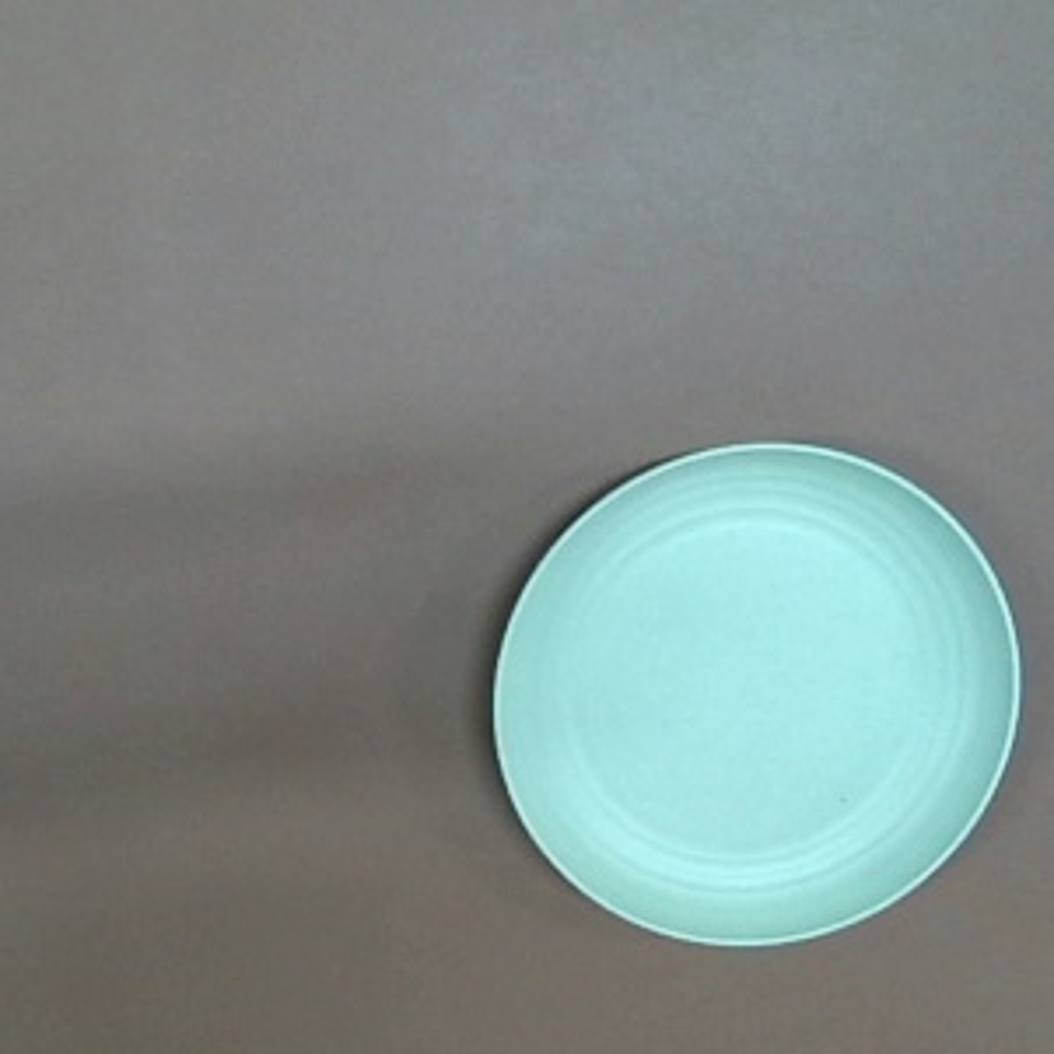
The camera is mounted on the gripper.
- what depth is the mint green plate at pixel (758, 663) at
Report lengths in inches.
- about 23.2 in
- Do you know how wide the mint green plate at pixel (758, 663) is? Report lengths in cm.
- about 22.4 cm
